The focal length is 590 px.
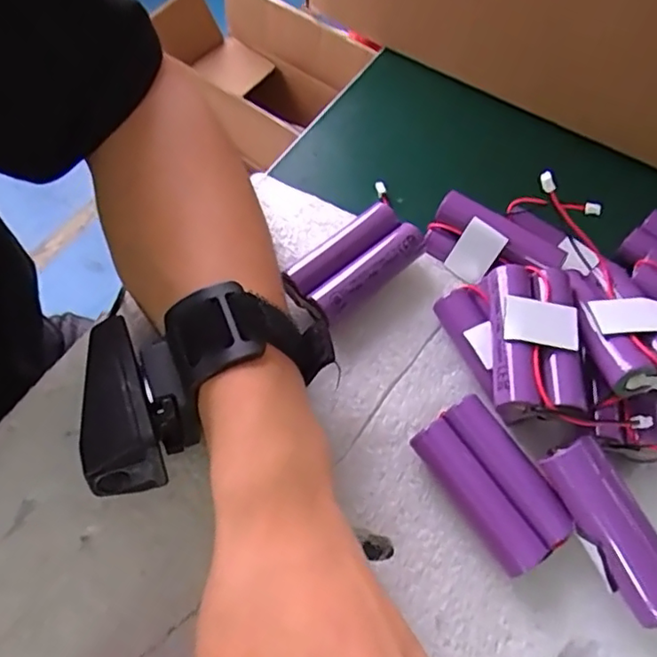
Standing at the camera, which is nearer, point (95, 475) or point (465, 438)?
point (95, 475)

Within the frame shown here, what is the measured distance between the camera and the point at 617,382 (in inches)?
9.41

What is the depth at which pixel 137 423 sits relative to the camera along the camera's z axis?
0.714ft

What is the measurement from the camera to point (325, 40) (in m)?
0.930

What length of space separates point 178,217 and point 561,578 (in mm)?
214

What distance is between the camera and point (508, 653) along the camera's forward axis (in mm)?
226

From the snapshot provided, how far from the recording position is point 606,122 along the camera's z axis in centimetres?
44.8

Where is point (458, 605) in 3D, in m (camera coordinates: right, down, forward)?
(0.051, 0.109, 0.233)

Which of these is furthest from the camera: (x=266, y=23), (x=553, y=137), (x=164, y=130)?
(x=266, y=23)

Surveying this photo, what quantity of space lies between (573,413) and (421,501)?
0.072 meters

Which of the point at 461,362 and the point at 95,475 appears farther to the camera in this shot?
the point at 461,362

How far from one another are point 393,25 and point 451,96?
2.32 inches

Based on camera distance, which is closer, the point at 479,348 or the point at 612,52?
the point at 479,348

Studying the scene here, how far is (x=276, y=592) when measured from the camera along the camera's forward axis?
0.562ft

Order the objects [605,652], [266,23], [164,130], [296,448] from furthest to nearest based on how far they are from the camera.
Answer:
[266,23], [164,130], [605,652], [296,448]

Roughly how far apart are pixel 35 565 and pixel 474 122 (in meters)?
0.353

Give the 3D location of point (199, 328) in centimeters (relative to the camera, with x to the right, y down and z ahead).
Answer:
(-4.7, 0.0, 21.8)

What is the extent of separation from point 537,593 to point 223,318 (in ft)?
0.537

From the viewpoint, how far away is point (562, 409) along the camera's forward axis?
0.766 feet

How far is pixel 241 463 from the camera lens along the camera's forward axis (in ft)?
0.639

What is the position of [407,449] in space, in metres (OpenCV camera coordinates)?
(0.034, 0.053, 0.260)

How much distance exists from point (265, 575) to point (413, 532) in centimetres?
9.1

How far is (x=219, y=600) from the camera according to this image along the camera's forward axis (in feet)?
0.577
